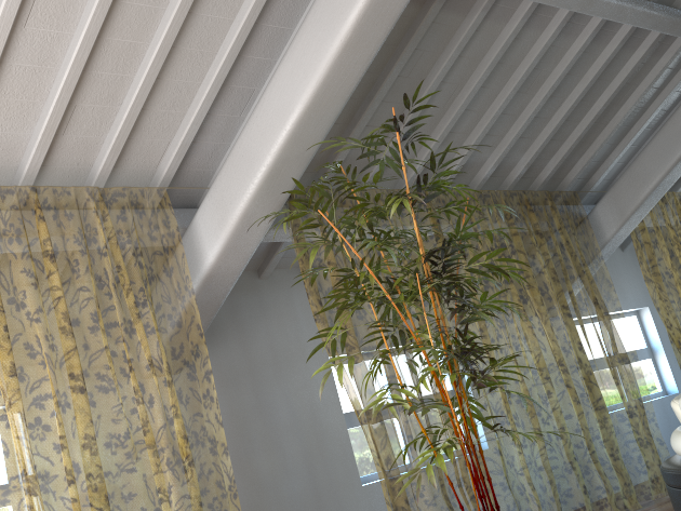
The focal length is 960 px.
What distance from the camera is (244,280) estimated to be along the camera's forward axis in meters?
6.72

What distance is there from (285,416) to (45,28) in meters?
3.28

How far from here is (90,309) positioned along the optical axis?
1041 cm

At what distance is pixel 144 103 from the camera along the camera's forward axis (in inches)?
196

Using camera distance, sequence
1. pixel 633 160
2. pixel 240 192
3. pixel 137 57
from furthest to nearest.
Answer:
pixel 633 160 → pixel 240 192 → pixel 137 57

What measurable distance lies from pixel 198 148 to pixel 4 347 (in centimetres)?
1243

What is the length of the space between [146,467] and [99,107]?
5.88m

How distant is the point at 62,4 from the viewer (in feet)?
13.9

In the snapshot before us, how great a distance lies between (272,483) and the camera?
20.8ft

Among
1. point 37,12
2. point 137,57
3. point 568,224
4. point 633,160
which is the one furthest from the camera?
point 568,224

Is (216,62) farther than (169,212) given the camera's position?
No

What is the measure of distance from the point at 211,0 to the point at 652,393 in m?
7.23

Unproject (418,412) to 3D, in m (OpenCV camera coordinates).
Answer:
(0.78, 1.58, 9.84)

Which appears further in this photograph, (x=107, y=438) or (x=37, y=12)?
(x=107, y=438)

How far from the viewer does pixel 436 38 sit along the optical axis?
597cm

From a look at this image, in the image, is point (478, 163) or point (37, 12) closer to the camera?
point (37, 12)

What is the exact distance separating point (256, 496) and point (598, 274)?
8253 millimetres

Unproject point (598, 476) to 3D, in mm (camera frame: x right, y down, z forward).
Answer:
(2690, 2311, 10347)

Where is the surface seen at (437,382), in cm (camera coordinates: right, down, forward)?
(47, 62, 473)

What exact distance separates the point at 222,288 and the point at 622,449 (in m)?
7.59

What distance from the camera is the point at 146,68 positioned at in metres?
4.74

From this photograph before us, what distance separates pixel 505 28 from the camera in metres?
6.28

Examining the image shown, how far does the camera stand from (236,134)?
18.3 feet
